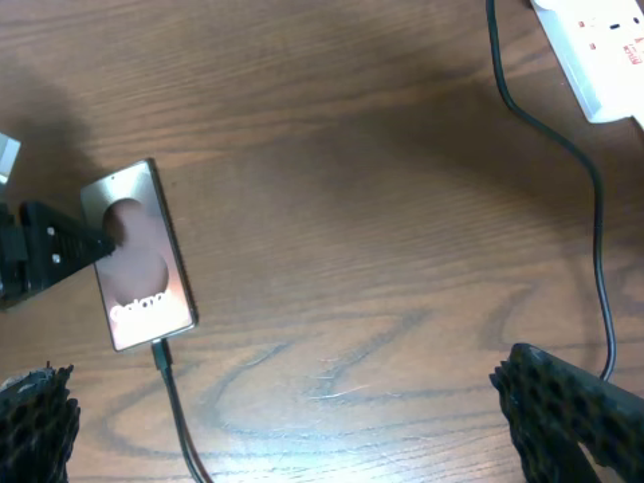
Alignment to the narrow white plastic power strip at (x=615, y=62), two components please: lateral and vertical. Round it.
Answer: 0.28 meters to the right / 0.06 meters up
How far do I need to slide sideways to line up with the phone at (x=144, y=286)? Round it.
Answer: 0.11 meters to the left
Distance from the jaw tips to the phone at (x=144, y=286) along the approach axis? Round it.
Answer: 0.26 meters
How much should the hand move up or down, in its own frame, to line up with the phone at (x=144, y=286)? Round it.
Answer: 0.13 meters down
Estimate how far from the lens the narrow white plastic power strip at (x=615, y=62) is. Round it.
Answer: 0.35 meters
